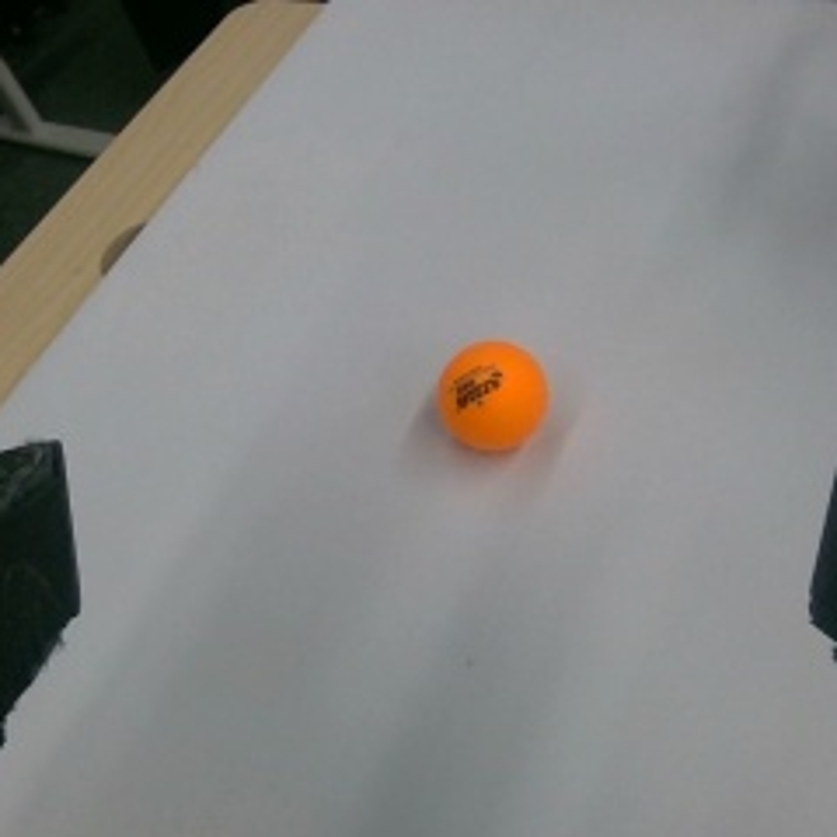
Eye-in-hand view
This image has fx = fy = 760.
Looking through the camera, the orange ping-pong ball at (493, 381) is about 26 cm away.
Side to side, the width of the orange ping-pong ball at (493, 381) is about 4 cm.
